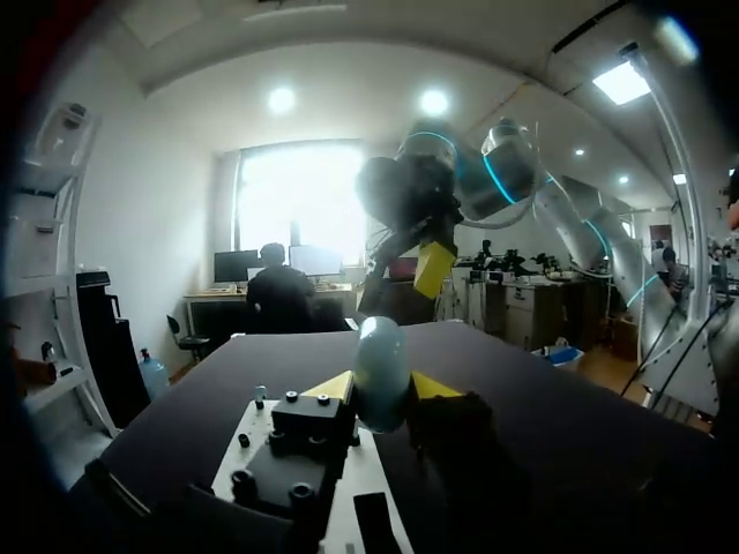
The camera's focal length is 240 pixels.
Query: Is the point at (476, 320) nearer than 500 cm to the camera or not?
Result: yes
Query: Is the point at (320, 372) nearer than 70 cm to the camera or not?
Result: yes
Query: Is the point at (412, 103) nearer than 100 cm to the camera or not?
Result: no
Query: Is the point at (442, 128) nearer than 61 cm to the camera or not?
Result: yes
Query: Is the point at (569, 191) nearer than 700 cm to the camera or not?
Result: yes
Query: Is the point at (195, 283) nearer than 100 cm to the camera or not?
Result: no
